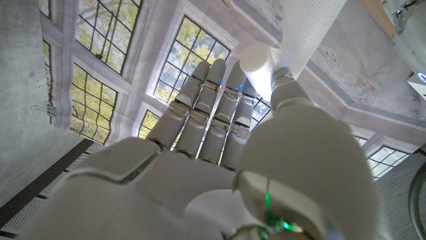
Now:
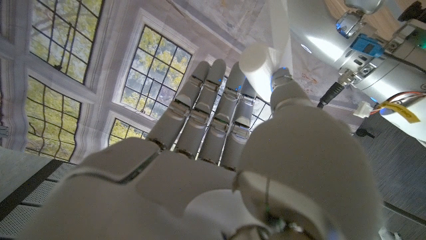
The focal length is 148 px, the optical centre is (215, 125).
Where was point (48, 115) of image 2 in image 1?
[89, 101]
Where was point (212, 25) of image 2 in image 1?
[258, 17]
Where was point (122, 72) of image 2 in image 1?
[158, 65]
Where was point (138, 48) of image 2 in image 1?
[175, 40]
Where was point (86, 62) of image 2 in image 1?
[124, 52]
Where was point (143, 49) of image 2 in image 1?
[180, 41]
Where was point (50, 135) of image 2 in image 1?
[89, 118]
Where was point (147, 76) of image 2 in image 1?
[181, 70]
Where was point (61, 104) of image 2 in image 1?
[100, 91]
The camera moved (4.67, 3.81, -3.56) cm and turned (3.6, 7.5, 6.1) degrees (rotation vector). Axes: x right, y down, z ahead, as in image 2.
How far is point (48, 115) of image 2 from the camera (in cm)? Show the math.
Match in image 1: (89, 101)
Lens distortion: small
Corrected for the turn = (89, 101) rotated by (-3.6, -7.5, -6.1) degrees = (50, 124)
Shift in y = 124 - 115 = 9 px, too small to triangulate
Estimated depth ≈ 54.7 cm
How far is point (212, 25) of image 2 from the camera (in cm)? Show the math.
Match in image 1: (258, 17)
Lens distortion: small, but non-square pixels can throw off triangulation
Estimated depth ≈ 50.0 cm
